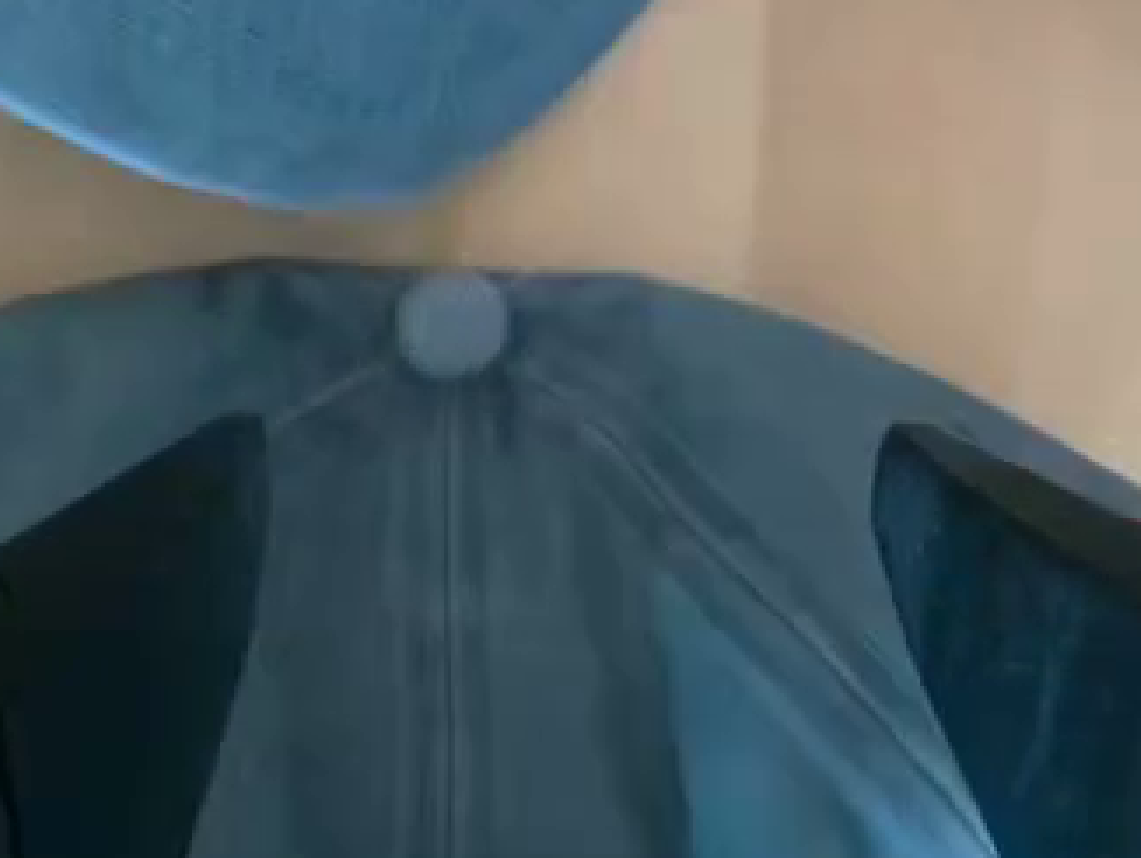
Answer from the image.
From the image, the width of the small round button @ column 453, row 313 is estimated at 1.6 cm.
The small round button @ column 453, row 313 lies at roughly 16.8 cm from the camera.
